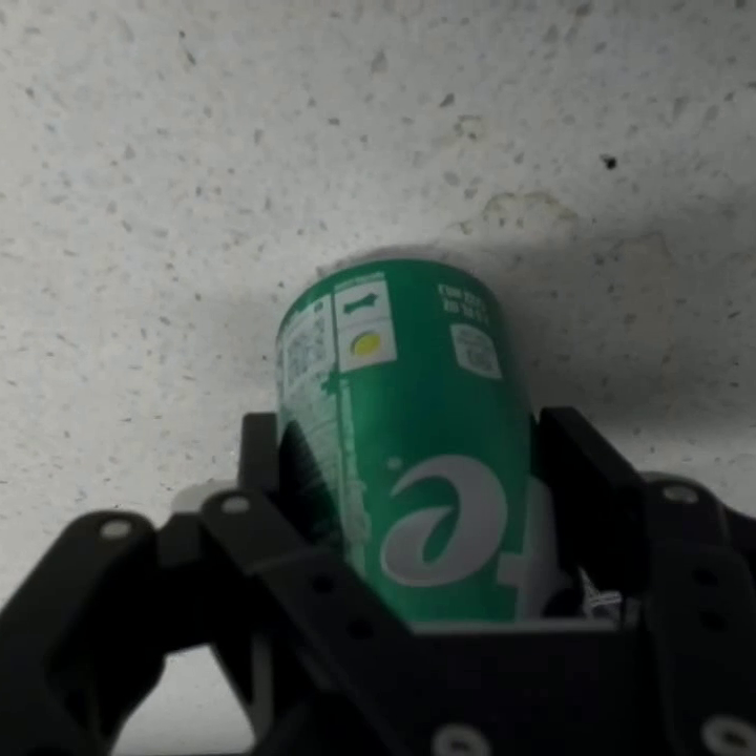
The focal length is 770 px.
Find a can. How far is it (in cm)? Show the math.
Pixel: (431, 389)
Opposite edges: (309, 459), (530, 428)
Apparent size = √((530 - 309)² + (459 - 428)²) = 223 px
Actual size ≈ 4.4 cm
Depth = focal length × actual size / apparent size = 770 × 4.4 / 223 = 15.2 cm
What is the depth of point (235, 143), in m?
0.163
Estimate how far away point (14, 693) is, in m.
0.085
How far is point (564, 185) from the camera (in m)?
0.167
